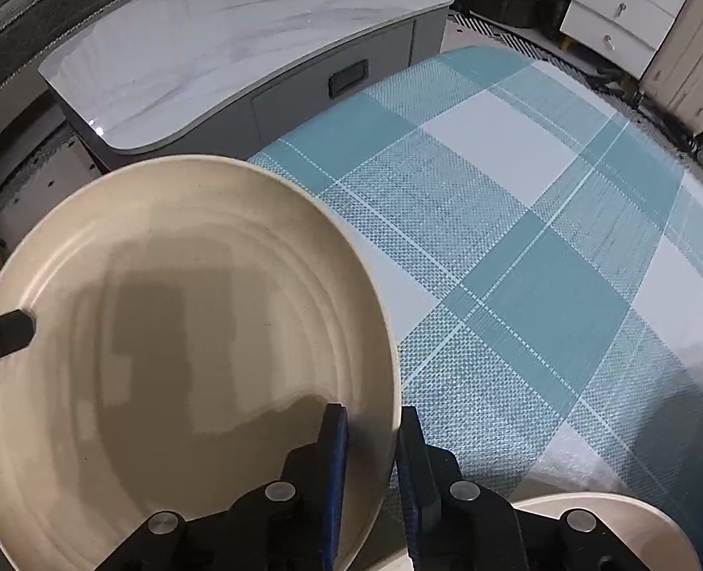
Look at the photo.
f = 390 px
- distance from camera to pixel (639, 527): 0.092m
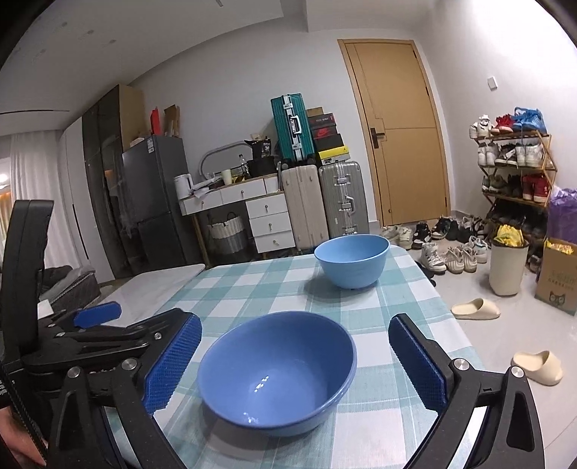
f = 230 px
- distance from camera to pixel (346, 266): 0.411m
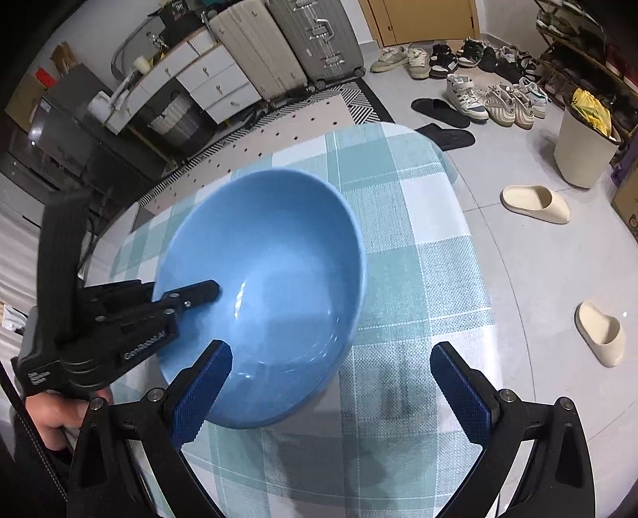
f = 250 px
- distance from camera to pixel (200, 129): 1.270m
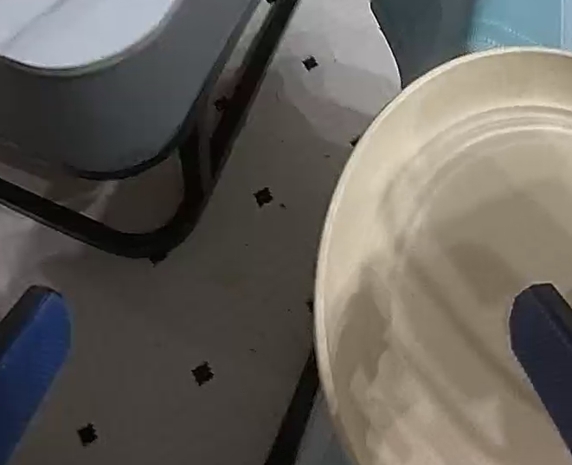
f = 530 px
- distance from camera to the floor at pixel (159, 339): 0.566m
